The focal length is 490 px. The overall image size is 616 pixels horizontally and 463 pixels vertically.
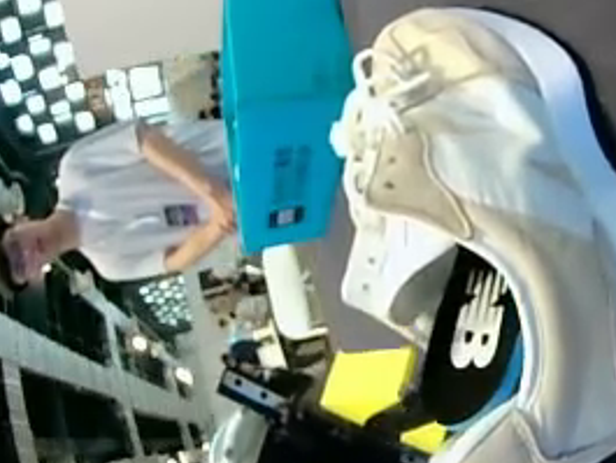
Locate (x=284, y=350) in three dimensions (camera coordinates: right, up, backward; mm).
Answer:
(-230, -1004, -4210)

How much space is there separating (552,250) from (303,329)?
1977 mm

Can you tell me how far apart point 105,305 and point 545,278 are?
8.160m

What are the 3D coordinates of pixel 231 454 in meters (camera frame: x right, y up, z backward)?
(-0.065, -0.152, -0.326)

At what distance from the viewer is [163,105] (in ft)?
23.060

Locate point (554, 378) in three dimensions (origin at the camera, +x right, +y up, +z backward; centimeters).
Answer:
(7.7, -4.7, -13.6)

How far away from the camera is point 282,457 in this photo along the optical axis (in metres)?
0.246

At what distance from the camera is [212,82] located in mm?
7174

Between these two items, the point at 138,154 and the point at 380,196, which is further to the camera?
the point at 138,154

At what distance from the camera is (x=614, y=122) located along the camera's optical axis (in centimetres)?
18.4

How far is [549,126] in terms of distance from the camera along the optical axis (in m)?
0.183

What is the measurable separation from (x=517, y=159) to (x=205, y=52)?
6.922 meters

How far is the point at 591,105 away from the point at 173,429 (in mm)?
7946

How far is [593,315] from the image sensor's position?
0.144 meters

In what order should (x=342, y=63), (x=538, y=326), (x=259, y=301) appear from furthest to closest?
(x=259, y=301) > (x=342, y=63) > (x=538, y=326)

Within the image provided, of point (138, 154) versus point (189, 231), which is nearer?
point (138, 154)

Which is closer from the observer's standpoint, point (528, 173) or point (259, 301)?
point (528, 173)

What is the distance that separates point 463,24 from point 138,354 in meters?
7.932

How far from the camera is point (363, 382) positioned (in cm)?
19.3

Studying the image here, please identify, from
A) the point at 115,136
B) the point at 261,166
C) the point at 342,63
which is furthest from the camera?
the point at 115,136

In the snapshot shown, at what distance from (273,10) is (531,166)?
1.590 ft

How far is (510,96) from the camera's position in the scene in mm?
191

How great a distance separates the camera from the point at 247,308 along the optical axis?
739.2 cm
